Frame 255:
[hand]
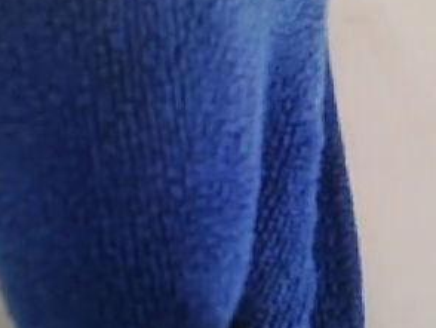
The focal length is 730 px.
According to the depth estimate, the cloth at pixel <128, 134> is 7.6 centimeters from the camera.
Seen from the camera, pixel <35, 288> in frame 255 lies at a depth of 7.8 centimeters.
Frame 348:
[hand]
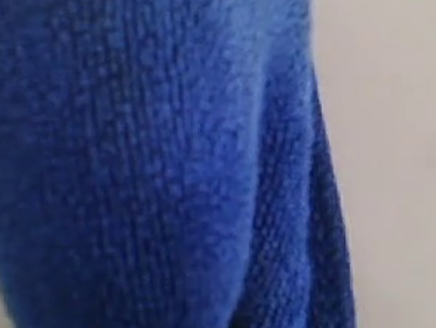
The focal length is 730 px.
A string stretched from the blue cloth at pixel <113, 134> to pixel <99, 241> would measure 1.2 centimeters.
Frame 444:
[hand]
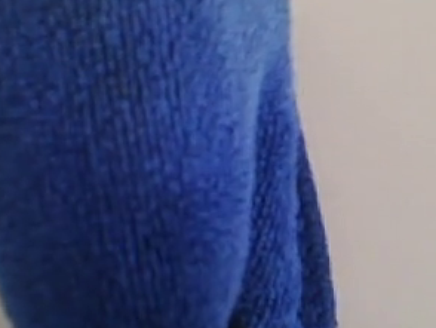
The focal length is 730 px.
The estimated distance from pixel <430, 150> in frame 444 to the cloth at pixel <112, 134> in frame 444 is 9.7 centimeters.
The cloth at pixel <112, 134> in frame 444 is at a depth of 7.6 centimeters.
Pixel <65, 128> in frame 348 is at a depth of 7.4 centimeters.
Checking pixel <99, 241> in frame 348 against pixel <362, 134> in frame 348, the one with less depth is pixel <99, 241> in frame 348.
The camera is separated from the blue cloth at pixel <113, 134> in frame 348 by 7.5 centimeters.
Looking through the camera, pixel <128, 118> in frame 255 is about 7.5 centimeters away.
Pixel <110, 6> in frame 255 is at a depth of 7.3 centimeters.
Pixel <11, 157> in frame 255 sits 7.5 centimeters from the camera.
